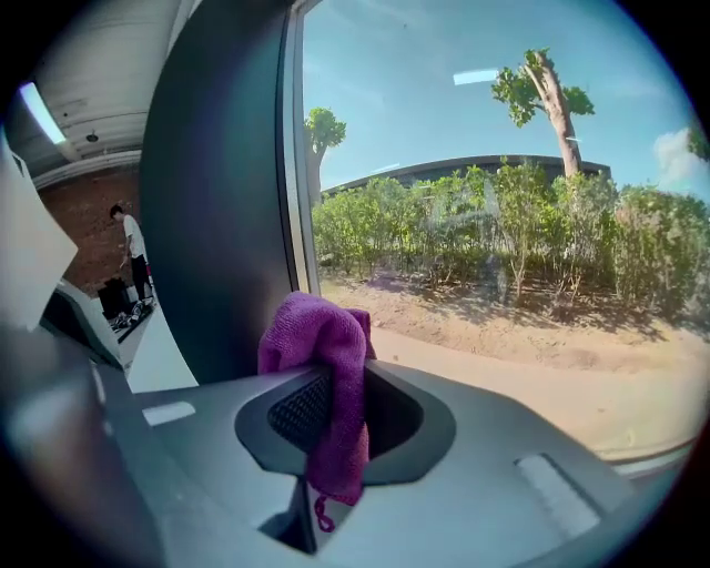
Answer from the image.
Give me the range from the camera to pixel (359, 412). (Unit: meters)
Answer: Maybe 0.092 m.
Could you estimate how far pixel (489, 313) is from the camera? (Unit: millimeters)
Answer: I'd estimate 649 mm.
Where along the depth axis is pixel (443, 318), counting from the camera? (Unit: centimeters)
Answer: I'd say 67.4 cm.
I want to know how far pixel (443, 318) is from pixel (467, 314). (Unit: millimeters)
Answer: ~131 mm
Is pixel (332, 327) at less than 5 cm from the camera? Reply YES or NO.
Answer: NO
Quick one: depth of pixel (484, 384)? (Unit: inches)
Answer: Around 9.8 in.
